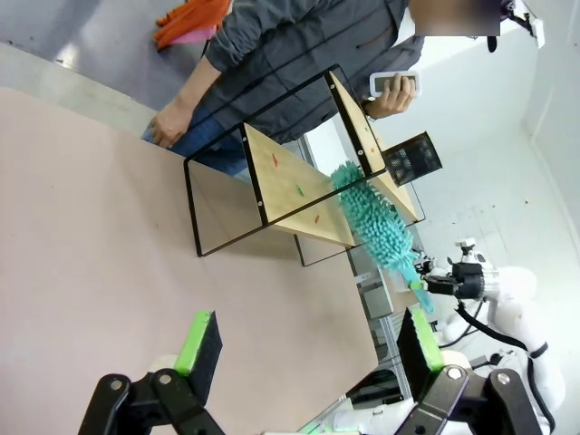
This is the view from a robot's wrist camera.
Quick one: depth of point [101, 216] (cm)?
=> 44.5 centimetres.
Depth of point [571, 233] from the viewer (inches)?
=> 113.2 inches.
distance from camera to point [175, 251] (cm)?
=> 55.5 centimetres.
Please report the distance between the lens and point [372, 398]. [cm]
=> 215.9 centimetres.
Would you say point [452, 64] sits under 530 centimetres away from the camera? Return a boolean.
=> True
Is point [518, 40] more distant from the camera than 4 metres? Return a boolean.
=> False
